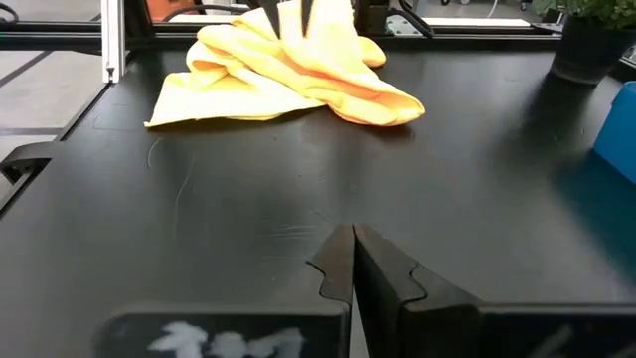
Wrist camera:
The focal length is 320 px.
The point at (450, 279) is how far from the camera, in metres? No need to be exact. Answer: about 0.21 metres
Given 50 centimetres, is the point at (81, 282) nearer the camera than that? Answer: yep
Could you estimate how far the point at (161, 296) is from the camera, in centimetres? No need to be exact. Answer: about 19 centimetres
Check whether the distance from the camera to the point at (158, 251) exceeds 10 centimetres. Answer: yep
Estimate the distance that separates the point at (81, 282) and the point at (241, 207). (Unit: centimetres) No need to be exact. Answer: about 11 centimetres
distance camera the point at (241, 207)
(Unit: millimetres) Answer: about 252 millimetres
